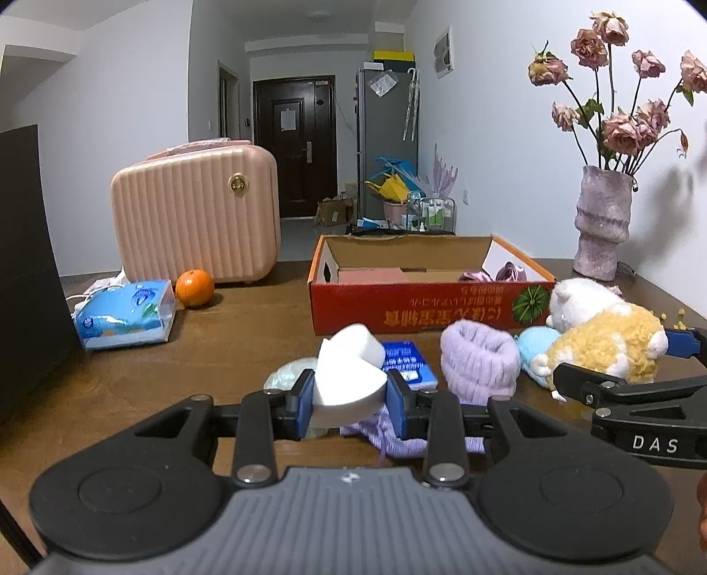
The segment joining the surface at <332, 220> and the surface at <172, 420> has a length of 14 ft.
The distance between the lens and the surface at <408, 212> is 8 ft.
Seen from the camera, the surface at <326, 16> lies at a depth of 9 ft.
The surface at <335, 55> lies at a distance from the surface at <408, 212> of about 10 ft.
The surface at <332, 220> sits 14 ft from the camera.
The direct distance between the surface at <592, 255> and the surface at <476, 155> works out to 4 ft.
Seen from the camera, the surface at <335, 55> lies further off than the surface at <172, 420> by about 12 ft.
